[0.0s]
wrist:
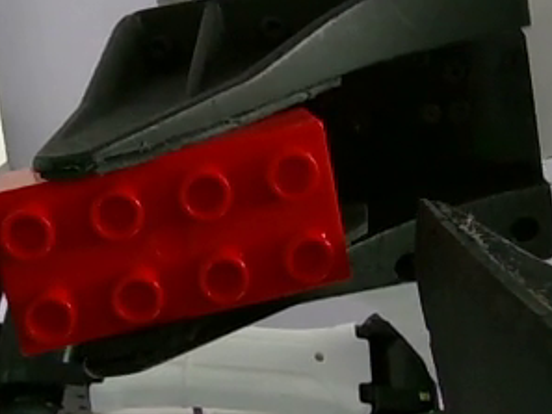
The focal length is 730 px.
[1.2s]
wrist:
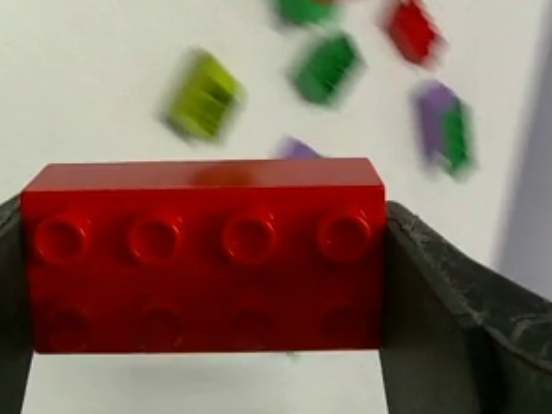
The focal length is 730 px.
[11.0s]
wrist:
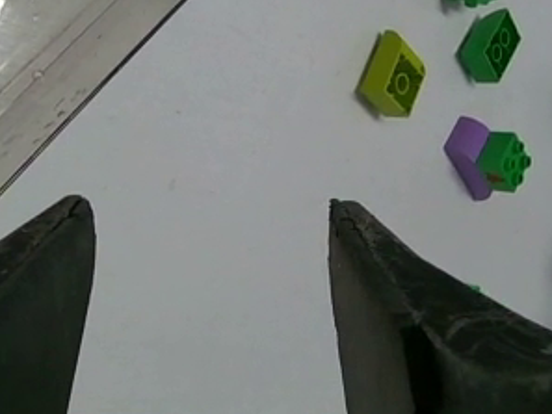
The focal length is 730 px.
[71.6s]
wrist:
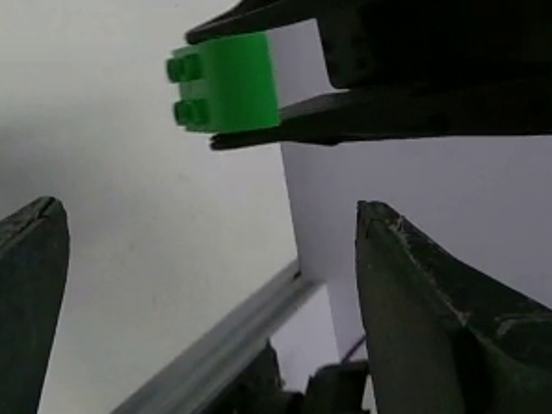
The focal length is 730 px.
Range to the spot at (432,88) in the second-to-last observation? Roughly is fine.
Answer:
Maybe 521 millimetres.
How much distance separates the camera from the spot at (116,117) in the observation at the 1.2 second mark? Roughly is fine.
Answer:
Approximately 406 millimetres.
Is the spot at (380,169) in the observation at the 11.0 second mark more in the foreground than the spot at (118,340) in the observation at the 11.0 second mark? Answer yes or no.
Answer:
no
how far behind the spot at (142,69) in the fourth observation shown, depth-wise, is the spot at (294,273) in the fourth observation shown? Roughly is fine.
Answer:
Just about 304 millimetres.
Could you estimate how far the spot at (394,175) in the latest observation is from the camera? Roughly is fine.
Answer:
The spot at (394,175) in the latest observation sits about 884 millimetres away.
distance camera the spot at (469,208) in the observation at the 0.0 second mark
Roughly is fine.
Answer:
The depth is 184 millimetres.
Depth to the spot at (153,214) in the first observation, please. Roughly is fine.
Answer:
Looks like 129 millimetres.
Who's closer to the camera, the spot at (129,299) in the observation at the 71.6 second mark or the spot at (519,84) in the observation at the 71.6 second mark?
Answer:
I'd say the spot at (519,84) in the observation at the 71.6 second mark.
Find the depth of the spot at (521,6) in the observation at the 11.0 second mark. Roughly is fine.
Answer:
597 millimetres, roughly.
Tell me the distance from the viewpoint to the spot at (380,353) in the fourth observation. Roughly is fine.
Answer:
The spot at (380,353) in the fourth observation sits about 126 millimetres away.
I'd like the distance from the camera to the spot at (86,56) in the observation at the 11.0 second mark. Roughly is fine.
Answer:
Its depth is about 306 millimetres.
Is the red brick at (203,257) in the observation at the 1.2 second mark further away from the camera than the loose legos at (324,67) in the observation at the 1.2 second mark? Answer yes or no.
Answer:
no
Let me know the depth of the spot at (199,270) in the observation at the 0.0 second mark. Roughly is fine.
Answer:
It's 133 millimetres away.
